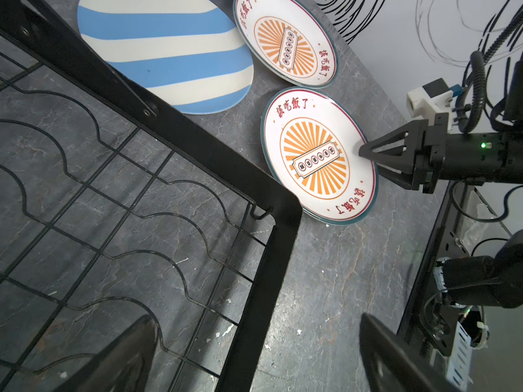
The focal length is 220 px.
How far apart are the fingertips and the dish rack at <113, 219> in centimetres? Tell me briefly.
Estimated at 15.9 cm.

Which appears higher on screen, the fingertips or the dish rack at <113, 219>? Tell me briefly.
In the frame, the dish rack at <113, 219> appears higher than the fingertips.

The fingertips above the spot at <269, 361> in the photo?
Yes.

